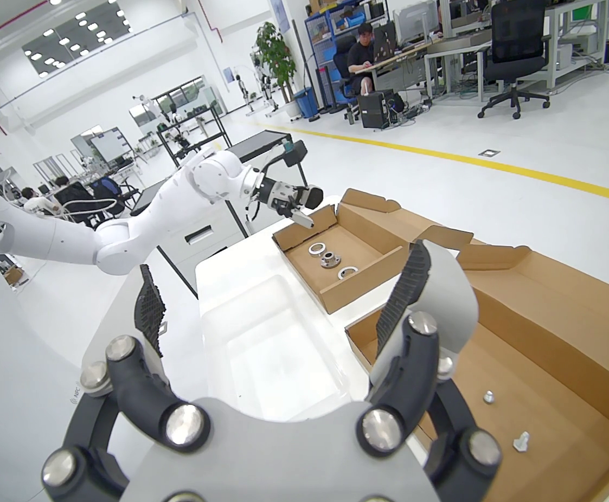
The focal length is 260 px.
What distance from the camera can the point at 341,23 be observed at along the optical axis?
442.1 cm

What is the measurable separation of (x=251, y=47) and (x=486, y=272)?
6.805 meters

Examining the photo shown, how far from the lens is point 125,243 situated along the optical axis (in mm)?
555

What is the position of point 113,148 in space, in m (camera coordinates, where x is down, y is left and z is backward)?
(-2.157, 4.041, -5.118)

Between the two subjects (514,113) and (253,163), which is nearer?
(253,163)

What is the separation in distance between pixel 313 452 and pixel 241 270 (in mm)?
791

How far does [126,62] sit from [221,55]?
1982mm

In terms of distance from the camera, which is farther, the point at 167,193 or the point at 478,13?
the point at 478,13

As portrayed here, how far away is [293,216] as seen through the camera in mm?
567

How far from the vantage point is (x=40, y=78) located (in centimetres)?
456.8

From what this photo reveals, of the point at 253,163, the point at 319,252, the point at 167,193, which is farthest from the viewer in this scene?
the point at 253,163

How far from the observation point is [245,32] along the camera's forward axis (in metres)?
5.328

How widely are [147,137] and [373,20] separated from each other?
508.7 centimetres

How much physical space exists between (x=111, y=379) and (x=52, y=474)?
2.2cm

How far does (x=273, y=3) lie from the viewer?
4.534 metres

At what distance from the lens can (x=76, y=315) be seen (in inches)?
93.48

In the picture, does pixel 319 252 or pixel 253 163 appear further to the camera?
pixel 253 163

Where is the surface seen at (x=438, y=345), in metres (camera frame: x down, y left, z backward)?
(0.027, -0.038, -0.076)

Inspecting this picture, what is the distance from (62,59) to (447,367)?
7.776m

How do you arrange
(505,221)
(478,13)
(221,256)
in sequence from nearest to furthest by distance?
1. (221,256)
2. (505,221)
3. (478,13)

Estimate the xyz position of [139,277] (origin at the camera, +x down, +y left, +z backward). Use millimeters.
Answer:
(11, 68, -101)

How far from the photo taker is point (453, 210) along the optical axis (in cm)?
187.2

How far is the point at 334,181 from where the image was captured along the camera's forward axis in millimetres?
2856
